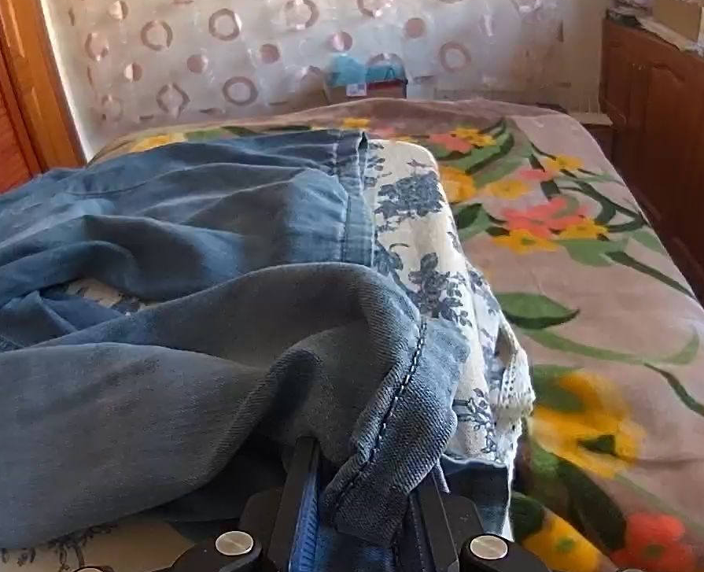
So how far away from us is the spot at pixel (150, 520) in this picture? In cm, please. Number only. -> 15.5
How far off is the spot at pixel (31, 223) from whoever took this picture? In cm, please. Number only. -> 32.8
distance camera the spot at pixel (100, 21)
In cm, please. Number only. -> 176.7
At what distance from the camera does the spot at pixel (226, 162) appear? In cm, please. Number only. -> 38.2
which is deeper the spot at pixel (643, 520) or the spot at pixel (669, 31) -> spot at pixel (669, 31)
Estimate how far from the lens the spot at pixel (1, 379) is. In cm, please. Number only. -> 16.7
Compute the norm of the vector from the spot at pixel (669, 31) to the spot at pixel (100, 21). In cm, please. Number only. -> 230.0
